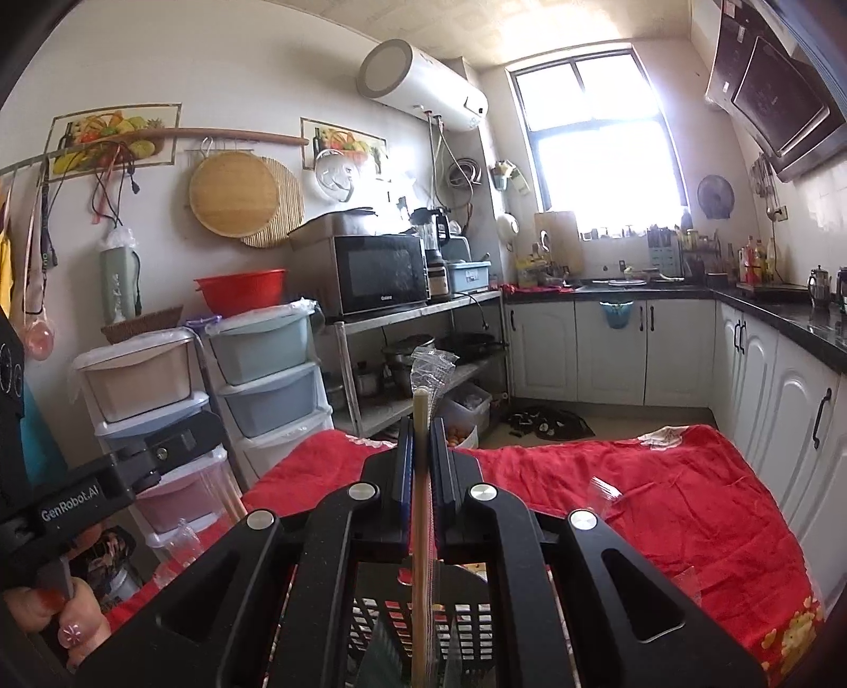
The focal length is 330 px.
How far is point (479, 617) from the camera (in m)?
0.156
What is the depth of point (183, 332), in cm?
64.9
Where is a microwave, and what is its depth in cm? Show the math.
Position in the image: (354, 275)
Endpoints: (349, 235), (364, 313)
Size in the image = √((364 - 349)² + (313 - 235)²) = 79 px
True size ≈ 26.5 cm
Distance from the camera = focal length · true size / size in the image = 330 · 26.5 / 79 = 110.7 cm
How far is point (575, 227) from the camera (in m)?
1.972
